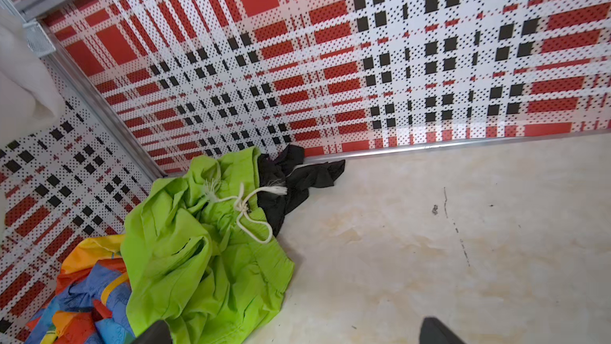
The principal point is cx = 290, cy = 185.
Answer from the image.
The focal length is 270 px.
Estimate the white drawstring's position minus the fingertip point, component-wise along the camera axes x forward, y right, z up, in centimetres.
(36.6, -9.3, 2.1)
